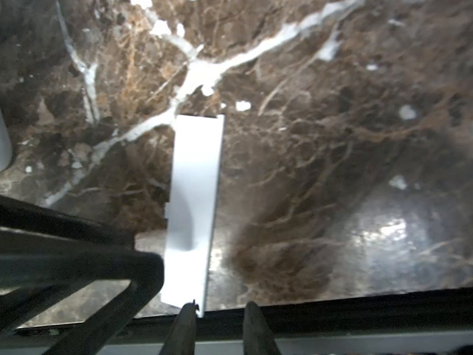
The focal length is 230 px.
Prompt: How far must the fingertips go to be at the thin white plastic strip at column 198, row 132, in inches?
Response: 2.9

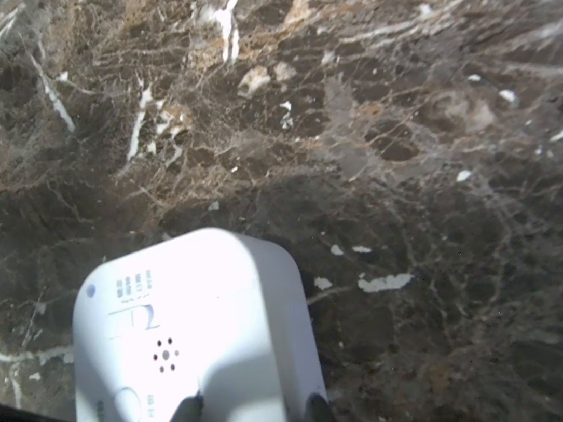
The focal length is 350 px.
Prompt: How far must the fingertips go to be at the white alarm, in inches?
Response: 1.1

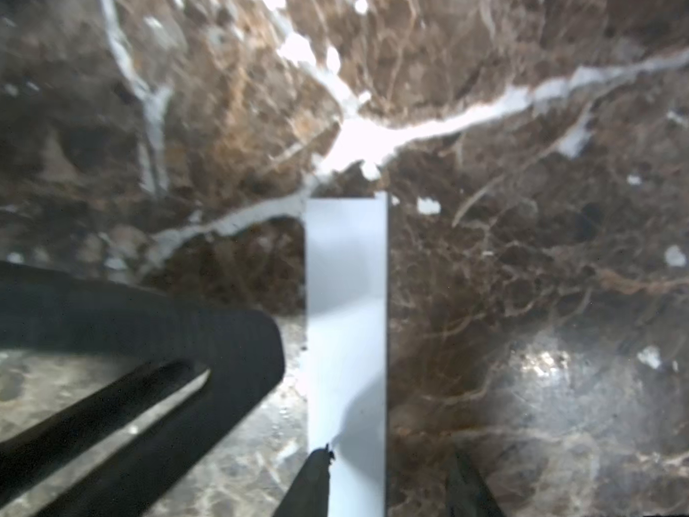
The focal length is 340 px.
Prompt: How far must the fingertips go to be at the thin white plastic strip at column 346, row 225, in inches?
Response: 2.5

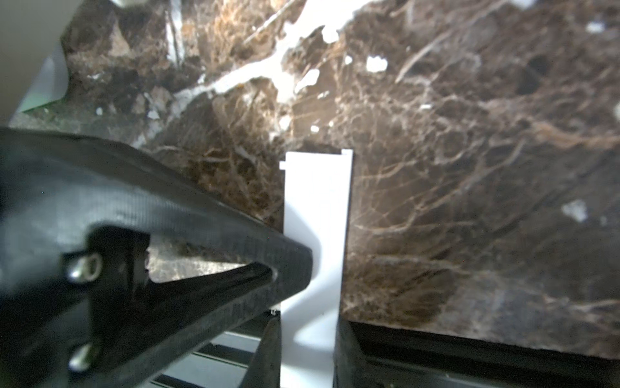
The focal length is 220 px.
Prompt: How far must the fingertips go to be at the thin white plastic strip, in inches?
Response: 2.3

